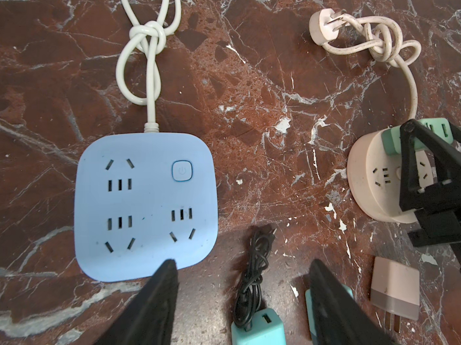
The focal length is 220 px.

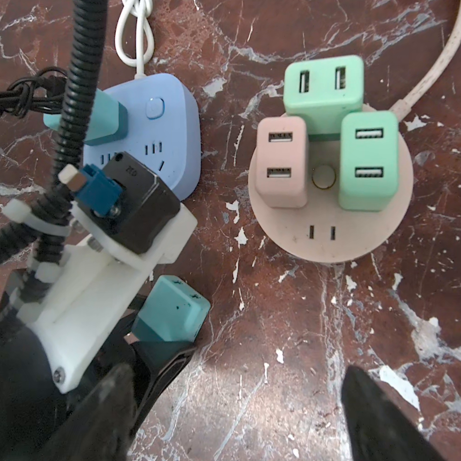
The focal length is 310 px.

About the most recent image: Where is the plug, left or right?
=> right
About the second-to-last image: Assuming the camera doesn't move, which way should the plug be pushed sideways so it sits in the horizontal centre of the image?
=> left
